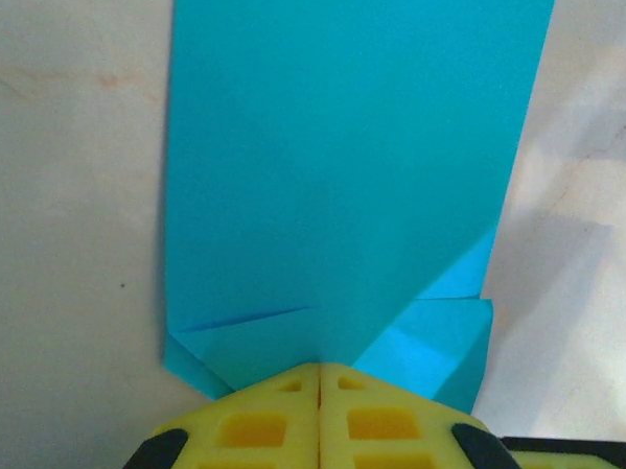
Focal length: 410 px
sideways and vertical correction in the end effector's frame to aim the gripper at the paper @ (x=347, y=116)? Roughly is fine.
1cm right, then 6cm up

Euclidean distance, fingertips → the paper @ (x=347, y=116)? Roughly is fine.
about 6cm

